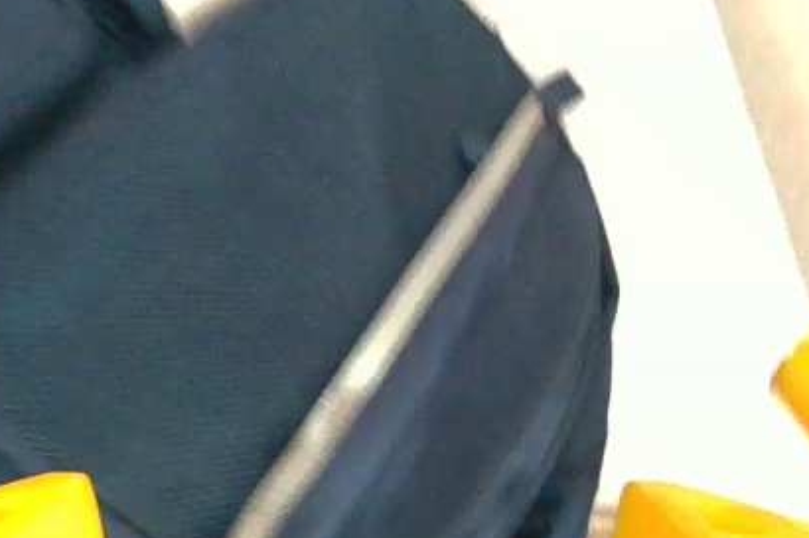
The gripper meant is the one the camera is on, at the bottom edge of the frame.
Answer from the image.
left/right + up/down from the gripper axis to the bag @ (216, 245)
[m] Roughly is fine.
You'd move 0.04 m left and 0.03 m down.

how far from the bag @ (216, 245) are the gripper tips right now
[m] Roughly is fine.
Something like 0.13 m.

